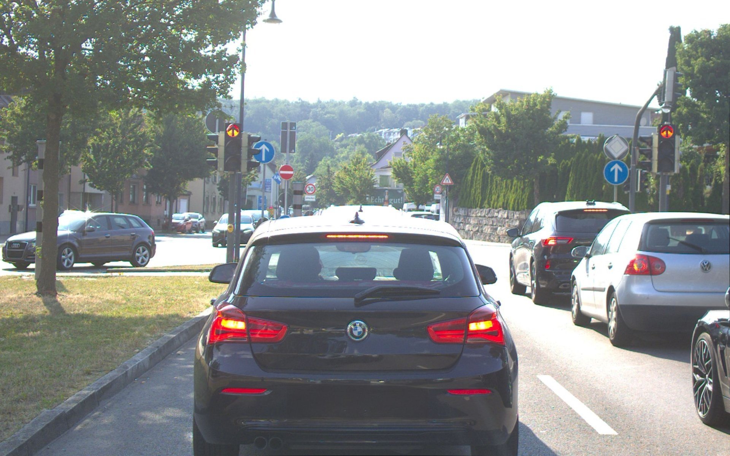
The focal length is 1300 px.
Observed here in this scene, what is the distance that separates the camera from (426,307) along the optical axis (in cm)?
652

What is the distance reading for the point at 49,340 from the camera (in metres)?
13.4

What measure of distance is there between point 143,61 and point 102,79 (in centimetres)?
59

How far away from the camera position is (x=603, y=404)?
10068 millimetres

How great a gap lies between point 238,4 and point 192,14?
0.77 metres

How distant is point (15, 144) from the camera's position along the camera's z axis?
63983 mm

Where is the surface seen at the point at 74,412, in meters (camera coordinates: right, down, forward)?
(-1.91, 1.25, 8.64)

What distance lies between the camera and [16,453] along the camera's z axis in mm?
7250

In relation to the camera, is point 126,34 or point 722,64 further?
point 722,64

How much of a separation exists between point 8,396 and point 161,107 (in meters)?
10.8

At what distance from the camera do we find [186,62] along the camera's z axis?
57.9 ft

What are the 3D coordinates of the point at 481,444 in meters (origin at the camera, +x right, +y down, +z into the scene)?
(0.60, 1.10, 6.51)

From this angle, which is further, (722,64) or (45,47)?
(722,64)

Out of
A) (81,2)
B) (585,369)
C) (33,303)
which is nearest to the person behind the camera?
(585,369)

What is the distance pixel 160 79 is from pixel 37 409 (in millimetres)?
9718

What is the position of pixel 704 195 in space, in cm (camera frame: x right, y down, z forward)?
(1538, -124, 5858)

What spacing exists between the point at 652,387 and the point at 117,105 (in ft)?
31.4

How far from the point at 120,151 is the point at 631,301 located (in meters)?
66.4

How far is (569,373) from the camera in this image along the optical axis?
11.9 metres

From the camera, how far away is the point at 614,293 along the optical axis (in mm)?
14784

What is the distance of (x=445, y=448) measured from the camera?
21.3 feet

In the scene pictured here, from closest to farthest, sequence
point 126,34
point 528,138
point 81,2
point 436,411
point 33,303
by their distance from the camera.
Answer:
point 436,411 < point 126,34 < point 33,303 < point 81,2 < point 528,138

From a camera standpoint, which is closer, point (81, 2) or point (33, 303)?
point (33, 303)
